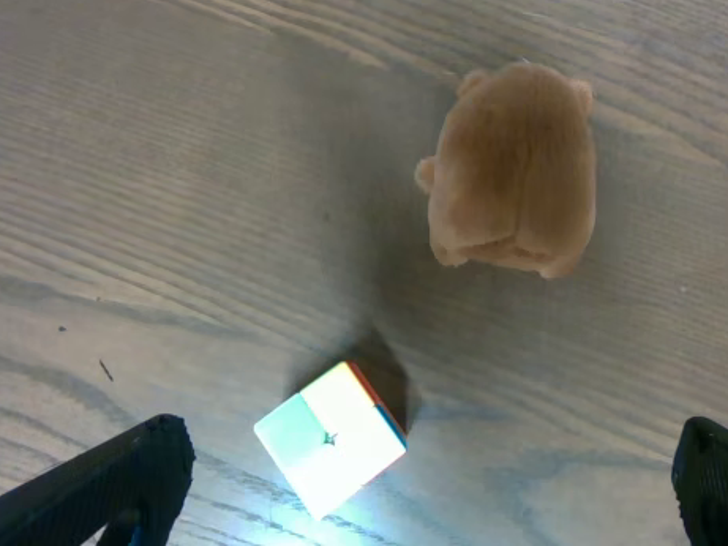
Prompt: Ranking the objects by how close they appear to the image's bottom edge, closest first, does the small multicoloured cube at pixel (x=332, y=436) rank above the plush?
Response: Yes.

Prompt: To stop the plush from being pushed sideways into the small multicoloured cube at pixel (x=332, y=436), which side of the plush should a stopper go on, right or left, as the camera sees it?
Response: Left.

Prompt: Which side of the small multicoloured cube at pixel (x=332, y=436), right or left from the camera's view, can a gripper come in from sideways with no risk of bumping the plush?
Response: Left.

